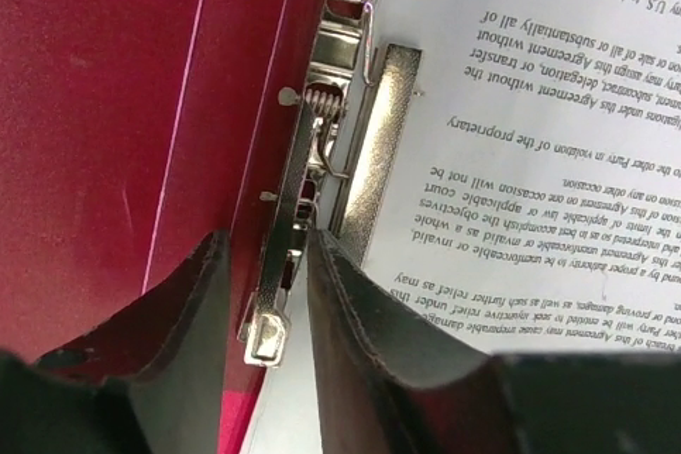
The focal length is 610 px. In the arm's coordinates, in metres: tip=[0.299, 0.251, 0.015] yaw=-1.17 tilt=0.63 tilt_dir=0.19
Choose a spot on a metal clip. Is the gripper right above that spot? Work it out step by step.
Metal clip: pixel (344, 28)
Where the gripper would land: (267, 241)
Gap right in the image ≈ 0.017 m
Gap up in the image ≈ 0.051 m
Image right, in the arm's axes = (cos(yaw), sin(yaw)) = (cos(-1.17), sin(-1.17)) = (0.390, -0.921)
Image up, in the arm's axes = (-sin(yaw), cos(yaw)) = (0.921, 0.390)
Move = gap right × image right + gap up × image up = 0.017 × (0.390, -0.921) + 0.051 × (0.921, 0.390) = (0.054, 0.004) m
Target = tip + move = (0.299, 0.251) + (0.054, 0.004) = (0.353, 0.255) m
Length of the move = √(0.054² + 0.004²) = 0.054 m
Lined up (within 0.02 m)? 0.054 ≥ 0.02, so no
